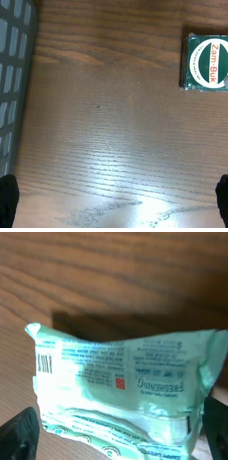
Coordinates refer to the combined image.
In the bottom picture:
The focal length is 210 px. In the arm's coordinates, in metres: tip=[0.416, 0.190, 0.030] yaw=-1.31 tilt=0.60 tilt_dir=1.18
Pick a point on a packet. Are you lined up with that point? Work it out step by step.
Packet: pixel (122, 384)
Where the gripper would land if lowered vertically: (124, 411)
Gap right in the image ≈ -0.001 m
Gap up in the image ≈ 0.014 m
Image right, in the arm's axes = (cos(yaw), sin(yaw)) = (cos(-1.31), sin(-1.31)) = (0.258, -0.966)
Image up, in the arm's axes = (-sin(yaw), cos(yaw)) = (0.966, 0.258)
Move = gap right × image right + gap up × image up = -0.001 × (0.258, -0.966) + 0.014 × (0.966, 0.258) = (0.013, 0.005) m
New position = tip + move = (0.416, 0.190) + (0.013, 0.005) = (0.429, 0.195) m
Distance to move = √(0.013² + 0.005²) = 0.014 m
Lined up (within 0.02 m)? 0.014 < 0.02, so yes
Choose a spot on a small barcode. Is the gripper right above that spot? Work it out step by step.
Small barcode: pixel (45, 363)
Where the gripper would land if lowered vertically: (124, 411)
Gap right in the image ≈ -0.054 m
Gap up in the image ≈ 0.020 m
Image right, in the arm's axes = (cos(yaw), sin(yaw)) = (cos(-1.31), sin(-1.31)) = (0.258, -0.966)
Image up, in the arm's axes = (-sin(yaw), cos(yaw)) = (0.966, 0.258)
Move = gap right × image right + gap up × image up = -0.054 × (0.258, -0.966) + 0.020 × (0.966, 0.258) = (0.005, 0.057) m
New position = tip + move = (0.416, 0.190) + (0.005, 0.057) = (0.421, 0.247) m
Distance to move = √(0.005² + 0.057²) = 0.057 m
Lined up (within 0.02 m)? 0.057 ≥ 0.02, so no
